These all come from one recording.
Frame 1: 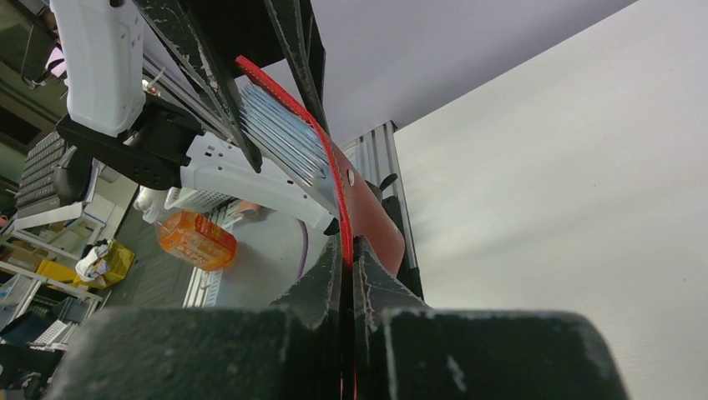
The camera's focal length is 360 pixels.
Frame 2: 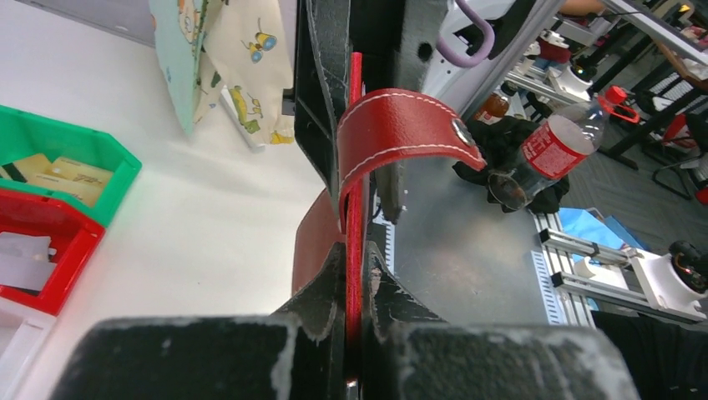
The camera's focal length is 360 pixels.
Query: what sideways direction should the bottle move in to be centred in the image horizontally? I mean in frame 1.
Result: Right.
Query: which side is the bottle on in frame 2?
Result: Right.
